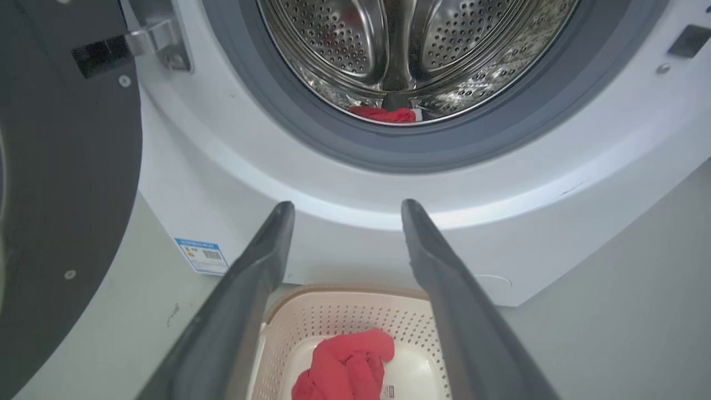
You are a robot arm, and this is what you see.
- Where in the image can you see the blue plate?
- No blue plate in view, so I can't say.
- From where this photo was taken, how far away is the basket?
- 45.4 centimetres
